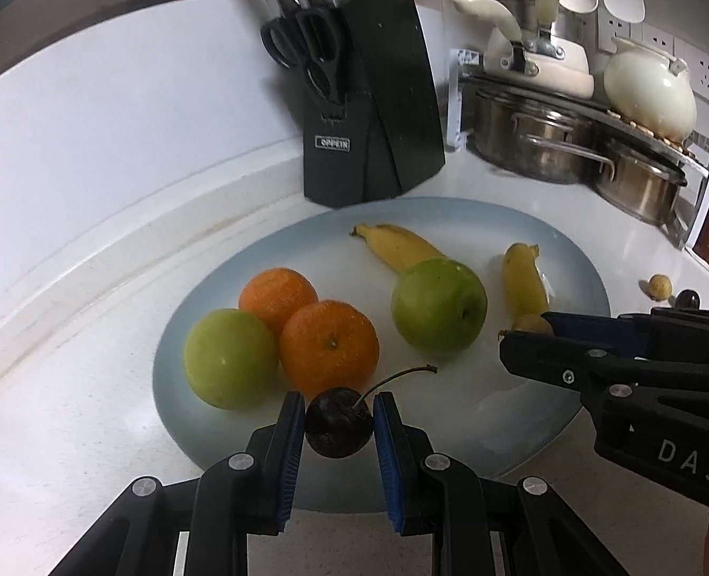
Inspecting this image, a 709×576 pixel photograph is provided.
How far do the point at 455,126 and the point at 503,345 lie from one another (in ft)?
1.349

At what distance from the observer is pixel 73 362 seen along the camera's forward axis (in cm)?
18.6

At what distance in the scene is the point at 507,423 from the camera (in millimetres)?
137

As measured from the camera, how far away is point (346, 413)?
11.1 centimetres

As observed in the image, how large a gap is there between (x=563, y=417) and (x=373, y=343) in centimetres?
10.1

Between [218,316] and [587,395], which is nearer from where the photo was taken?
[587,395]

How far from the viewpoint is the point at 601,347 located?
0.282 feet

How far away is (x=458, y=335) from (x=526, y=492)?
9.7 centimetres

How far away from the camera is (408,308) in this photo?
0.502ft

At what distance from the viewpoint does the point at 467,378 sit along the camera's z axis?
16.3 centimetres

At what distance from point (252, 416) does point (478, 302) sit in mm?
129

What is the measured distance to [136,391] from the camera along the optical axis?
167 mm

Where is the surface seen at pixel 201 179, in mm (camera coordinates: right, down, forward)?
(-148, -110, 285)

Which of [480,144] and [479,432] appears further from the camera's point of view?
[480,144]

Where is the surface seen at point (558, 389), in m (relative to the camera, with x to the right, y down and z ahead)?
(0.111, 0.051, 0.144)

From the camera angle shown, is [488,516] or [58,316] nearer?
[488,516]

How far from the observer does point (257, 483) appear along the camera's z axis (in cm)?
6.8
